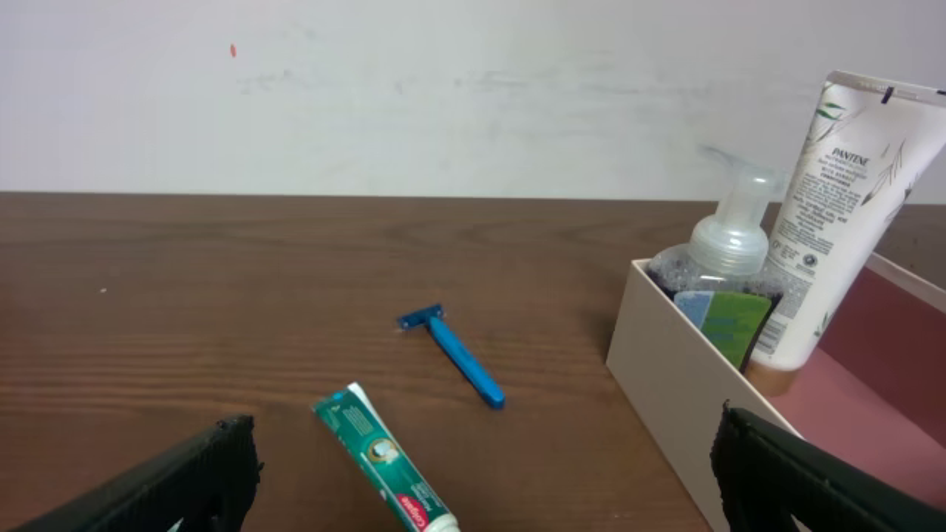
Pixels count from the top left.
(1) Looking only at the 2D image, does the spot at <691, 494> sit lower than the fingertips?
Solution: Yes.
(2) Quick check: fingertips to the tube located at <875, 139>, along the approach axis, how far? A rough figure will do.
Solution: That'd be 19 centimeters.
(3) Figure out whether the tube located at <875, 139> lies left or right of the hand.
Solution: The tube located at <875, 139>? right.
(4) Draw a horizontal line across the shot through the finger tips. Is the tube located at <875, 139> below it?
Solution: No.
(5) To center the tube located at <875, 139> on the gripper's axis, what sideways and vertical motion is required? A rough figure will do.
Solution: It's 22 centimeters right and 2 centimeters up in the gripper's frame.
